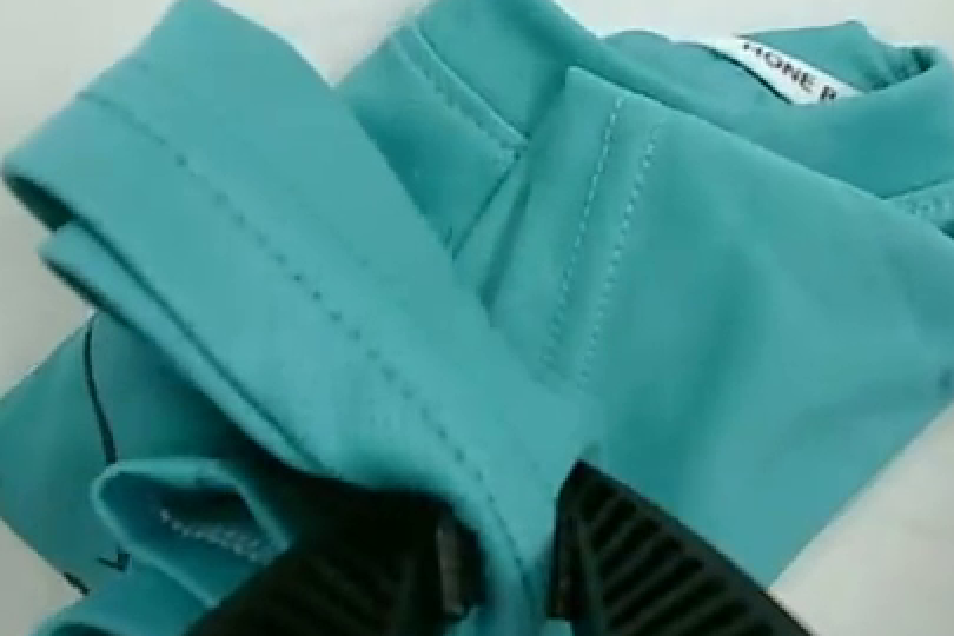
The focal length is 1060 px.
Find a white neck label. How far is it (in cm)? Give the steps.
Pixel: (792, 78)
Edges: (700, 38), (835, 98)
Size in pixels = sqrt((835 - 700)**2 + (98 - 38)**2) = 148 px
Physical size ~ 2.6 cm
Depth = focal length * physical size / size in pixels = 1060 * 2.6 / 148 = 18.6 cm
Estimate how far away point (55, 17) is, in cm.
20.4
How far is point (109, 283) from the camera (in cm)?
11.6
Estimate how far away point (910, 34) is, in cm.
20.1
